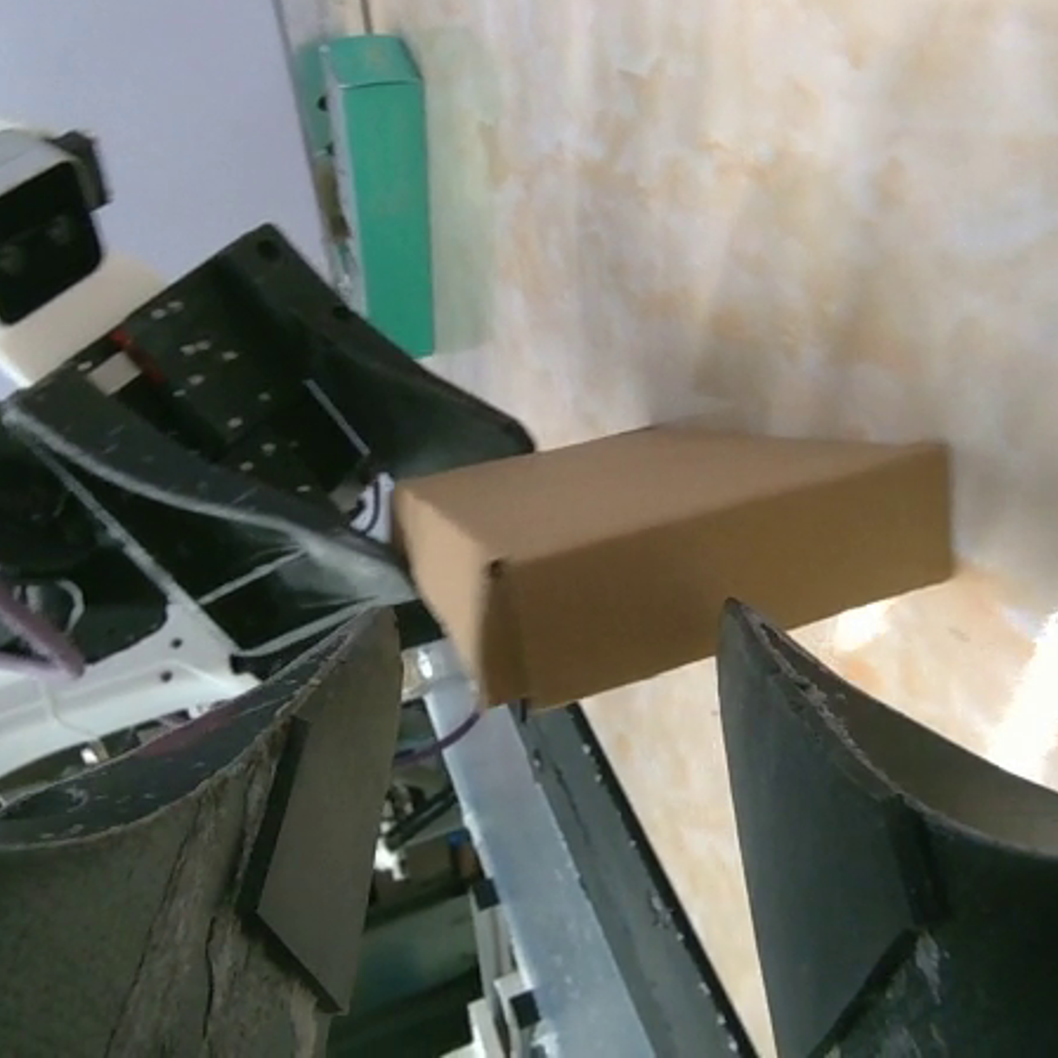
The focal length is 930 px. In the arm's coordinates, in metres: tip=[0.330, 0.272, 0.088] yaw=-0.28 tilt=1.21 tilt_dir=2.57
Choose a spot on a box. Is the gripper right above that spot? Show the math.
Box: at (376, 95)
Spot straight below the gripper: (805, 560)
Gap right in the image ≈ -0.379 m
Gap up in the image ≈ 0.010 m
Image right, in the arm's axes = (cos(yaw), sin(yaw)) = (cos(-0.28), sin(-0.28)) = (0.961, -0.276)
Image up, in the arm's axes = (-sin(yaw), cos(yaw)) = (0.276, 0.961)
Move = gap right × image right + gap up × image up = -0.379 × (0.961, -0.276) + 0.010 × (0.276, 0.961) = (-0.361, 0.114) m
Target = tip + move = (0.330, 0.272) + (-0.361, 0.114) = (-0.031, 0.386) m
Length of the move = √((-0.361)² + 0.114²) = 0.379 m
Lined up (within 0.02 m)? 0.379 ≥ 0.02, so no
